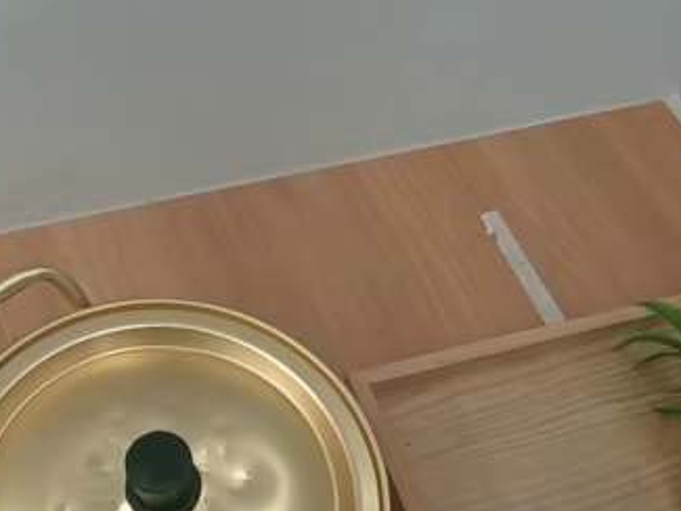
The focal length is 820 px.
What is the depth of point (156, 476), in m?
0.272
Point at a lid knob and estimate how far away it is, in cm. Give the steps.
Pixel: (162, 472)
Endpoints: (124, 477), (200, 477)
Apparent size = 200 - 124 = 76 px
True size: about 2.7 cm
Depth = focal length * true size / apparent size = 820 * 2.7 / 76 = 29.1 cm
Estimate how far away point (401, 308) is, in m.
0.434
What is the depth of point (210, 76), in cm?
40.1
